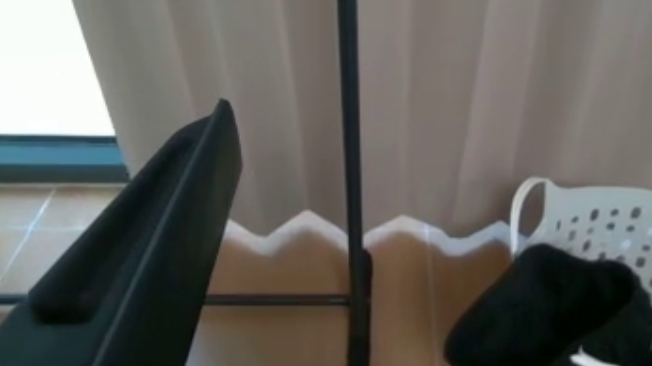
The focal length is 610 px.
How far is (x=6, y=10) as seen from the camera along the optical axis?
4.225ft

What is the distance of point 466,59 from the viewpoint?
986 mm

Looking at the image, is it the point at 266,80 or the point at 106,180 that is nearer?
the point at 266,80

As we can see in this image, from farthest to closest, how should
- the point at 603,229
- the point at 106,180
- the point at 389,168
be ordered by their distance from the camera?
the point at 106,180 > the point at 389,168 > the point at 603,229

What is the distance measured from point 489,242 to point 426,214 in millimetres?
157

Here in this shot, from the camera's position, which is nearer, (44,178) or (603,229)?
(603,229)

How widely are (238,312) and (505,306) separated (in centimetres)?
59.4

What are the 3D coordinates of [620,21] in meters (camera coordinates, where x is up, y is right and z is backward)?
(0.259, 0.473, -0.920)

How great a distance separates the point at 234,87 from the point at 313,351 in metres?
0.477

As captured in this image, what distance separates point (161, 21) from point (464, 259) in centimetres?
72.8

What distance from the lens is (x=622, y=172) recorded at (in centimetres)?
112.7

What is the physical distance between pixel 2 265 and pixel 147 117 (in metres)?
0.454

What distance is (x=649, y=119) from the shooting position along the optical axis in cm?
104.2

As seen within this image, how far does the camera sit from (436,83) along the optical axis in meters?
1.042

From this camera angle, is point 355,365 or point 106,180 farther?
point 106,180

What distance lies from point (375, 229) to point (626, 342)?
2.124ft

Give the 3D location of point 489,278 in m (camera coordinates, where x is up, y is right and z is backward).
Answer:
(-0.191, 0.330, -1.213)

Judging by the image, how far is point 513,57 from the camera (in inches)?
38.89

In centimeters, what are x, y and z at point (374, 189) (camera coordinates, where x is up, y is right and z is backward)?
(-1.1, 9.6, -118.7)

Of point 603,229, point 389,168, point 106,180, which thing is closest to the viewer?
point 603,229

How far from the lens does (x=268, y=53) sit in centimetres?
105.5

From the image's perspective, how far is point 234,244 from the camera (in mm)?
1319

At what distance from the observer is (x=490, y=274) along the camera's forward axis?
122.1cm
